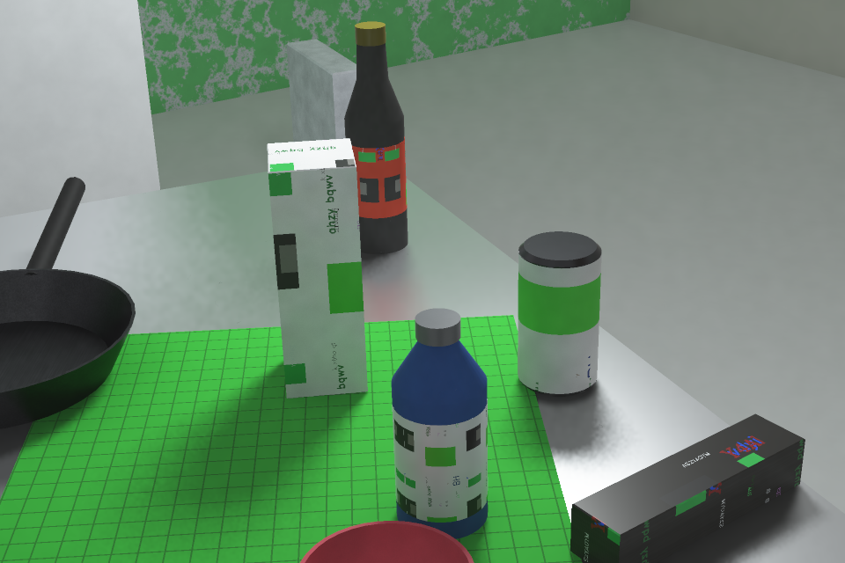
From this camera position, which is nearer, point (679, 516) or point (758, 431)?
point (679, 516)

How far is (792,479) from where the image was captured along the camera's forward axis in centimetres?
90.4

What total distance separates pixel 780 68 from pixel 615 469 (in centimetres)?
384.0

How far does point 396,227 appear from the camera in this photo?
1.30 meters

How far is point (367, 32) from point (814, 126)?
2974 mm

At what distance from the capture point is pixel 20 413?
1.00m

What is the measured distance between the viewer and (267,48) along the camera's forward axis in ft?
14.25

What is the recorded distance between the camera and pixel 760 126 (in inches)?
154.29

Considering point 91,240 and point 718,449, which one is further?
point 91,240

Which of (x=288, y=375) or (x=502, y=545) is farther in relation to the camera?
(x=288, y=375)

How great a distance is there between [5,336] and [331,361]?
32.6 cm

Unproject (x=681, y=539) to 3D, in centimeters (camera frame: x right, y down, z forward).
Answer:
(17.2, 17.2, 84.3)

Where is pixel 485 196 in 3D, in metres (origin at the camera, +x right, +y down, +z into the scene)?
(0.171, -0.230, 3.438)

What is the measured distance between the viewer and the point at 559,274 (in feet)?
3.23

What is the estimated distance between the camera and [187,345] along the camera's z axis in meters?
1.13

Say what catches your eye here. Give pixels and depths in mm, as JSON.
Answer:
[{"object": "box", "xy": [687, 494], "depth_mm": 838}]

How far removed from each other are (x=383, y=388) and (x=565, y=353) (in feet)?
0.51

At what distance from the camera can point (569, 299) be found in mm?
993
